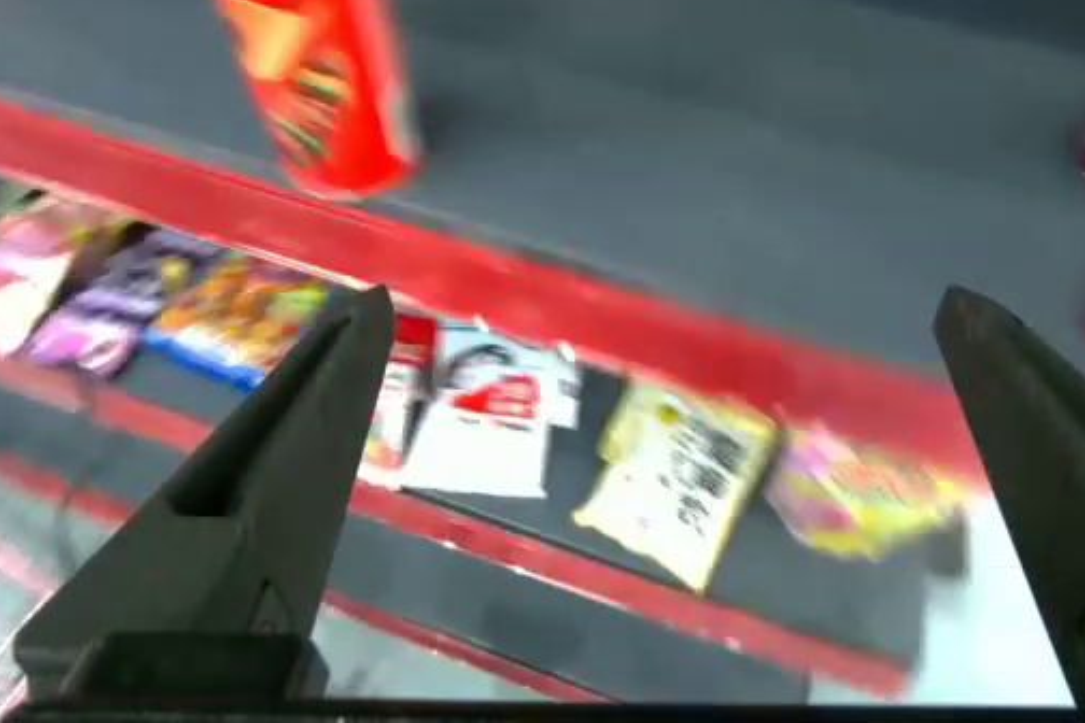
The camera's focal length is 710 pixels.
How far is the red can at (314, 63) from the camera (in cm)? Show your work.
Actual size ≈ 6.1 cm
Endpoints: (246, 81), (398, 42)
Apparent size = √((398 - 246)² + (81 - 42)²) = 157 px
Depth = focal length · actual size / apparent size = 710 · 6.1 / 157 = 27.6 cm
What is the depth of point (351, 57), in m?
0.273
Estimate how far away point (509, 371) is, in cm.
72.1
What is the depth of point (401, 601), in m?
1.053
